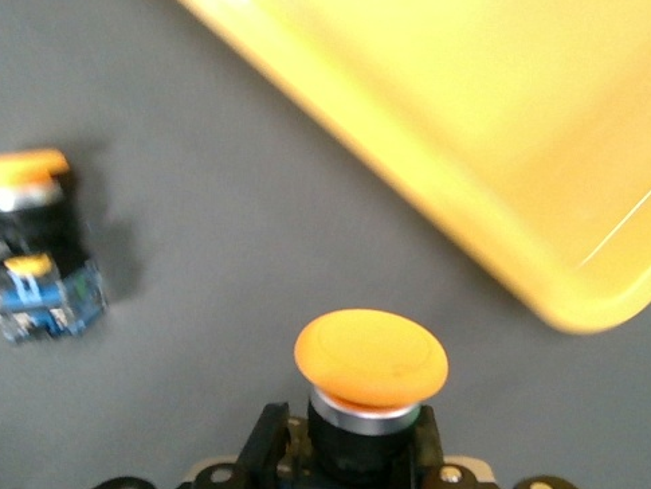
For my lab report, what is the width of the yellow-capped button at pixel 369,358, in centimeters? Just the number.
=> 3.7
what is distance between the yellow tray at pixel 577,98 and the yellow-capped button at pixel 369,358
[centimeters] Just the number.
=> 18.9
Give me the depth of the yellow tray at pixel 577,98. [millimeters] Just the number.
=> 249
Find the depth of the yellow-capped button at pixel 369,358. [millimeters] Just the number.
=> 125
